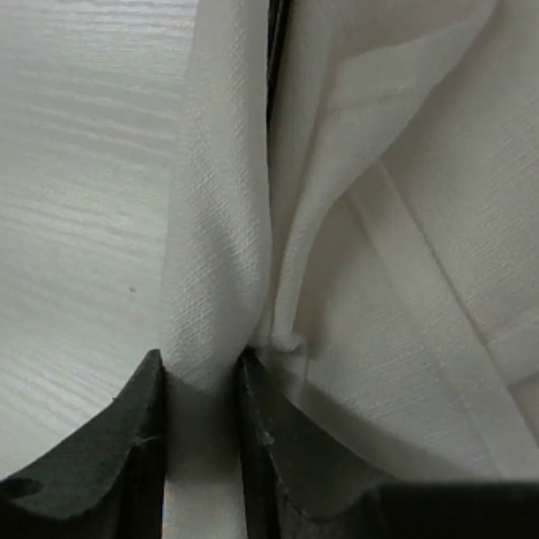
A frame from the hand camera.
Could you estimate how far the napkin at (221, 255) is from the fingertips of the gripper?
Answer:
approximately 1.4 inches
